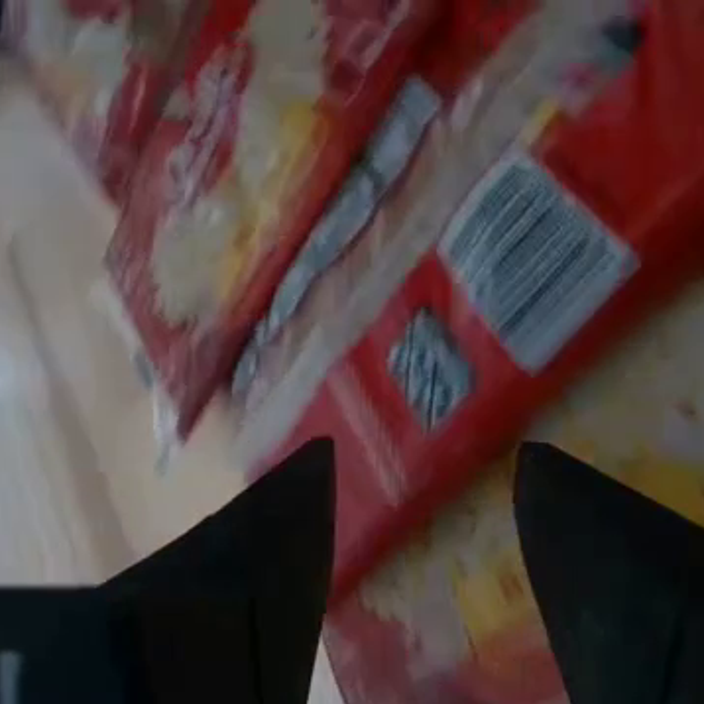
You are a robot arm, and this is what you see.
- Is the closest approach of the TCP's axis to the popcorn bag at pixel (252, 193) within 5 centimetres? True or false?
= false
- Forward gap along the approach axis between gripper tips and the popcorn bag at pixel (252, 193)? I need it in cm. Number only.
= 11.2
